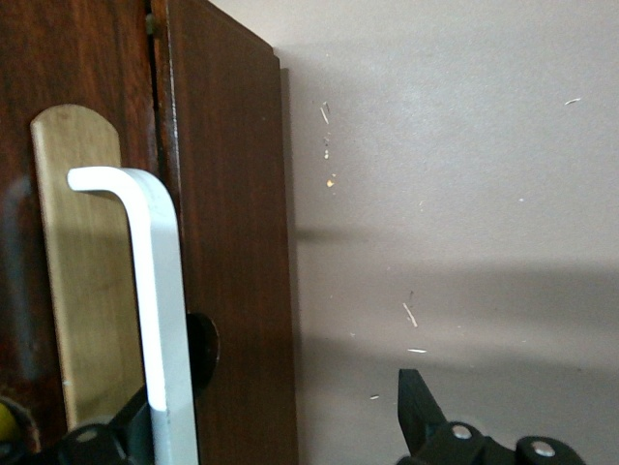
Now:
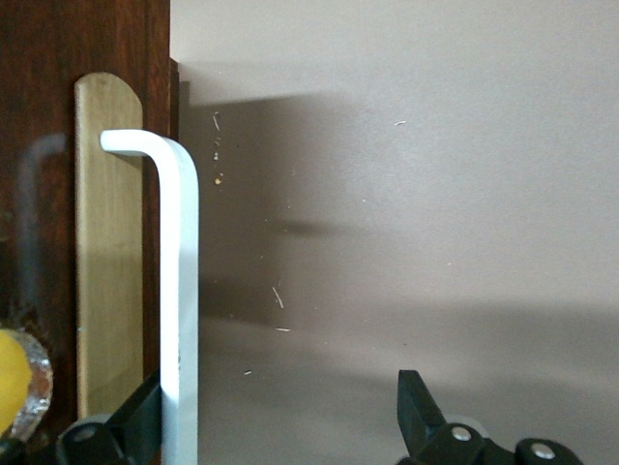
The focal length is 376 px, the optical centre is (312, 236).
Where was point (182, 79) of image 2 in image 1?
[282, 67]
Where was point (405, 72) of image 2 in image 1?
[582, 34]
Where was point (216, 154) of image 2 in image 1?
[326, 152]
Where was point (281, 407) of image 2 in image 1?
hidden
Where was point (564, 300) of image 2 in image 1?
out of view
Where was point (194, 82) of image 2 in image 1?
[295, 69]
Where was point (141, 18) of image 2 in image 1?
moved
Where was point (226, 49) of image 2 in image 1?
[334, 26]
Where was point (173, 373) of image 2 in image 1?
moved
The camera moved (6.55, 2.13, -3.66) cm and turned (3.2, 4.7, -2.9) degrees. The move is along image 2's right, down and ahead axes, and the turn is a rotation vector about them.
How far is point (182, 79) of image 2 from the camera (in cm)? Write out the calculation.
Same point in image 1: (282, 67)
Lens distortion: small
With the camera's turn undone = (282, 67) rotated by (-3.2, -4.7, 2.9) degrees = (260, 88)
Shift in x = 260 - 182 = 78 px
Pixels from centre = 260 - 312 = -52 px
Depth = (focal length · move right - pixels from centre · move ahead) / shift = (376 · 6.55 - (-52) · (-3.66)) / 78 = (2462.8 - 190.32) / 78 = 2272.48 / 78 = 29.1 cm
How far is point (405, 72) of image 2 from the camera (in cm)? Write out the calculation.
Same point in image 1: (582, 34)
Lens distortion: small
With the camera's turn undone = (582, 34) rotated by (-3.2, -4.7, 2.9) degrees = (540, 82)
Shift in x = 540 - 405 = 135 px
Pixels from centre = 540 - 312 = 228 px
Depth = (focal length · move right - pixels from centre · move ahead) / shift = (376 · 6.55 - 228 · (-3.66)) / 135 = (2462.8 - (-834.48)) / 135 = 3297.28 / 135 = 24.4 cm
